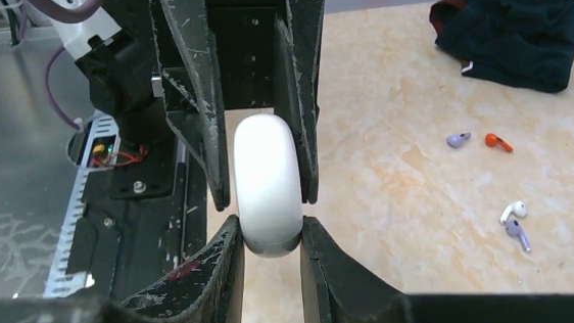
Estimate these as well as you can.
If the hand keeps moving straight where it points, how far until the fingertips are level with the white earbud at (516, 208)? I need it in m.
0.149 m
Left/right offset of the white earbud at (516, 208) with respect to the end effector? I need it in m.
Right 0.237 m
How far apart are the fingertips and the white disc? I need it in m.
0.037 m
